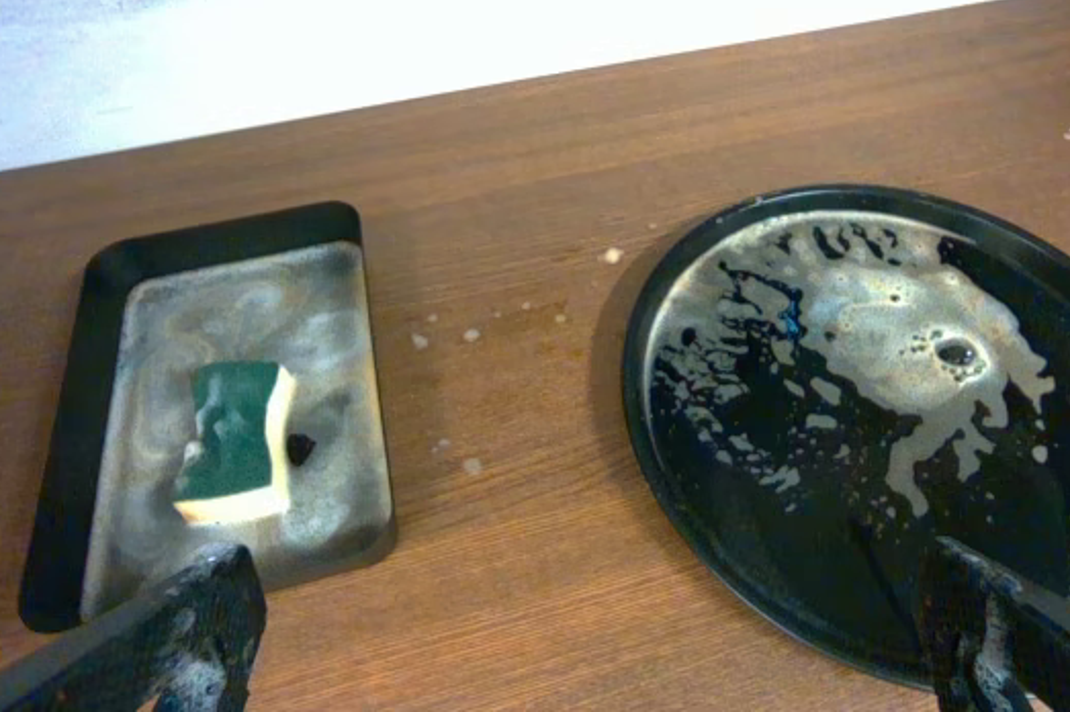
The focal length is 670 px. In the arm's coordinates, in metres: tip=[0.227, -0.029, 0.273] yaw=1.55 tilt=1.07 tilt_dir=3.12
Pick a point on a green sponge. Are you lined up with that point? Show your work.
Green sponge: at (230, 487)
Spot straight below the gripper: below the picture
Offset right in the picture ≈ -0.202 m
Offset up in the picture ≈ 0.119 m
Picture right, in the arm's axes = (cos(yaw), sin(yaw)) = (cos(1.55), sin(1.55)) = (0.021, 1.000)
Picture up, in the arm's axes = (-sin(yaw), cos(yaw)) = (-1.000, 0.021)
Move = offset right × picture right + offset up × picture up = -0.202 × (0.021, 1.000) + 0.119 × (-1.000, 0.021) = (-0.123, -0.200) m
New position = tip + move = (0.227, -0.029) + (-0.123, -0.200) = (0.104, -0.229) m
Length of the move = √((-0.123)² + (-0.200)²) = 0.235 m
Lined up (within 0.02 m)? 0.235 ≥ 0.02, so no
